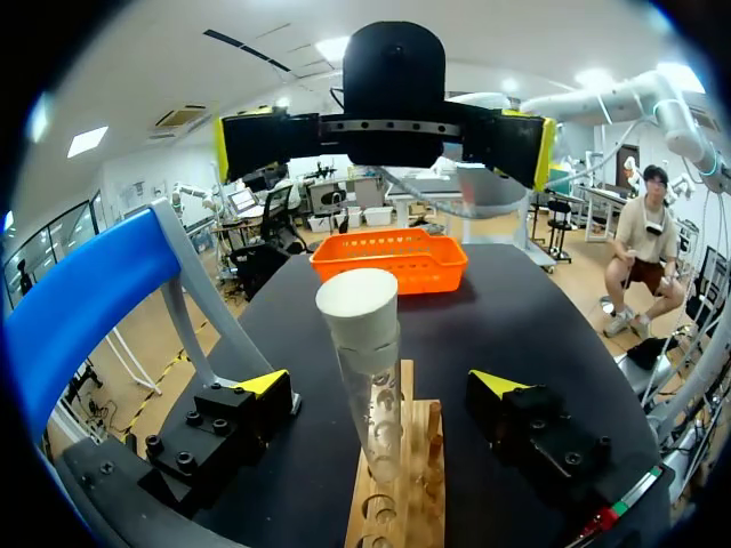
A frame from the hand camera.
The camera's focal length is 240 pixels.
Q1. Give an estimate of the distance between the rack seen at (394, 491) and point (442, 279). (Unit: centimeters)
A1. approx 35.9 centimeters

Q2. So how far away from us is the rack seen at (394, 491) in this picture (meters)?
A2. About 0.155 meters from the camera.

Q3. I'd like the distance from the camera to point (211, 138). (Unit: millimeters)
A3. Depth: 3848 millimeters.

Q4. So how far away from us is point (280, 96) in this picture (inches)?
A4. 114.4 inches or so.

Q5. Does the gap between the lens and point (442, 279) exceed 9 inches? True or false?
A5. true

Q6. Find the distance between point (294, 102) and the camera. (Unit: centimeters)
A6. The depth is 344.8 centimeters.

